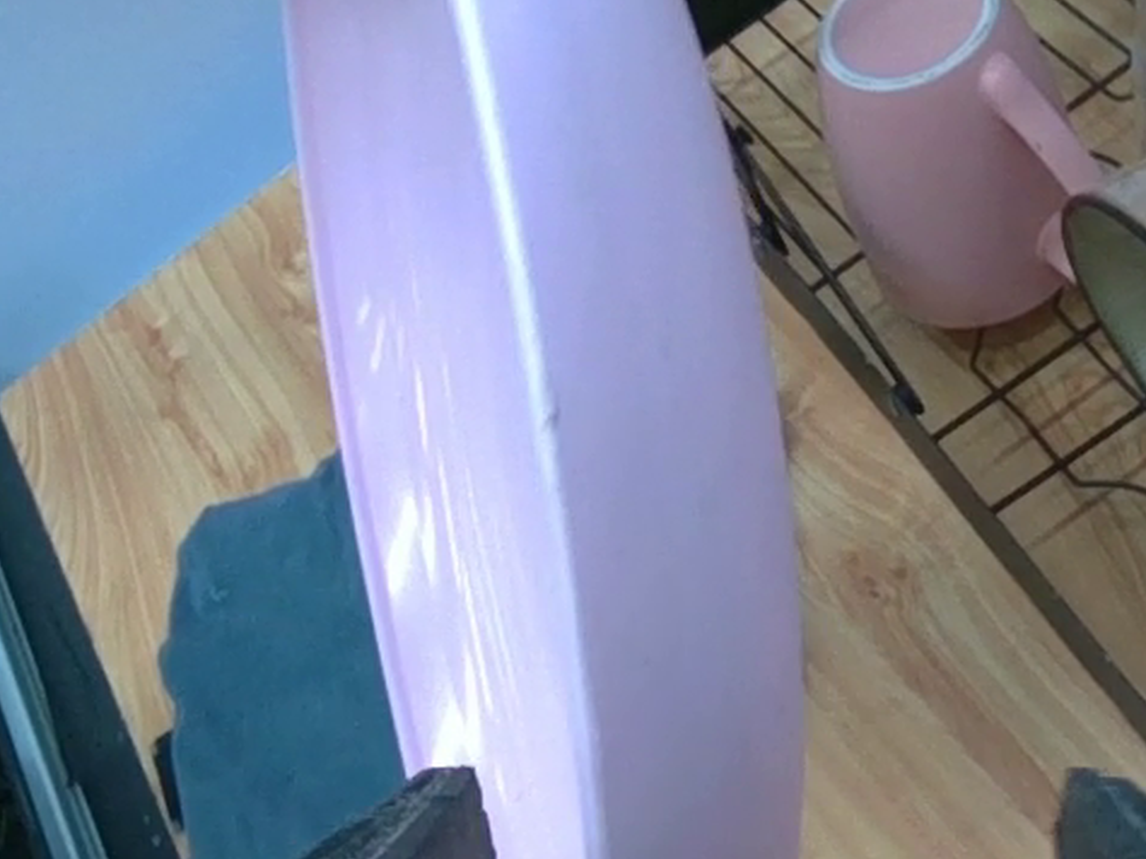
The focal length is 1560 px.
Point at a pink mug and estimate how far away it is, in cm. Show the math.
Position in the image: (963, 165)
Opposite edges: (841, 194), (1055, 87)
Apparent size = sqrt((1055 - 841)^2 + (194 - 87)^2) = 239 px
Physical size: about 7.6 cm
Distance from the camera = focal length * physical size / apparent size = 1560 * 7.6 / 239 = 49.6 cm
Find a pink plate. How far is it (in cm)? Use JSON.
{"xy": [524, 213], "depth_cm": 11.3}
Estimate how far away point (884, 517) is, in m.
0.555
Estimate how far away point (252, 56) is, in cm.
78.5
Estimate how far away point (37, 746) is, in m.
0.645
